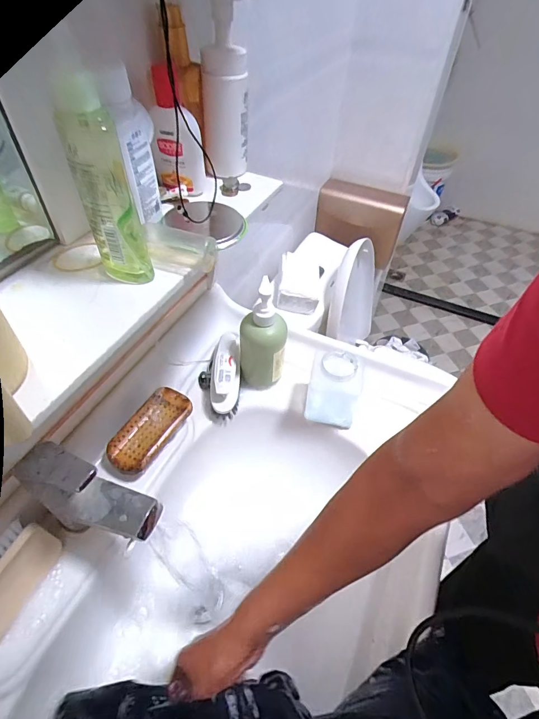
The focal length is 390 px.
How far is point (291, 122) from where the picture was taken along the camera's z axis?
2.606 feet

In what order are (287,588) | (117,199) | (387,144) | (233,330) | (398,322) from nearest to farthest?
1. (117,199)
2. (287,588)
3. (233,330)
4. (387,144)
5. (398,322)

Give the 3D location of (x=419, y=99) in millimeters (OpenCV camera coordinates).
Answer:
(412, -716, 1062)

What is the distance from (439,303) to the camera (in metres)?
2.111

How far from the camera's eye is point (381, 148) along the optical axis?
3.801 feet

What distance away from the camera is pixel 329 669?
448mm

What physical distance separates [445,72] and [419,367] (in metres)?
0.801

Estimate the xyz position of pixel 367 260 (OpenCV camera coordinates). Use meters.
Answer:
(0.255, -0.258, 1.000)

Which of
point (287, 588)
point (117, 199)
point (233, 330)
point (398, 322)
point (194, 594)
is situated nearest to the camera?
point (117, 199)

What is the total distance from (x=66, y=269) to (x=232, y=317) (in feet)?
1.155

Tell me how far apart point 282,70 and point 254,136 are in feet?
0.389

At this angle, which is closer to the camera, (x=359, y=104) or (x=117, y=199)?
(x=117, y=199)

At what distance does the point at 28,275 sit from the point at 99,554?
1.094 ft

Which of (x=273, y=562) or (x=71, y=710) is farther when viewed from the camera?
(x=273, y=562)

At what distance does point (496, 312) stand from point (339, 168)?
1399 mm

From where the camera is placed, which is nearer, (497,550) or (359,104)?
(497,550)

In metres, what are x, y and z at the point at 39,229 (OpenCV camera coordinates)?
(-0.228, -0.129, 0.383)

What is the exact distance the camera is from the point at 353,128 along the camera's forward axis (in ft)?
3.475

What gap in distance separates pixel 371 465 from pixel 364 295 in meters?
0.844

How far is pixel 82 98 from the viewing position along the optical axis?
241 mm

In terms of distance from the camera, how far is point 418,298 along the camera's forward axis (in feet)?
7.005

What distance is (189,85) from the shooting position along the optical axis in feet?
1.306

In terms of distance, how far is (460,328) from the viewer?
1955 millimetres
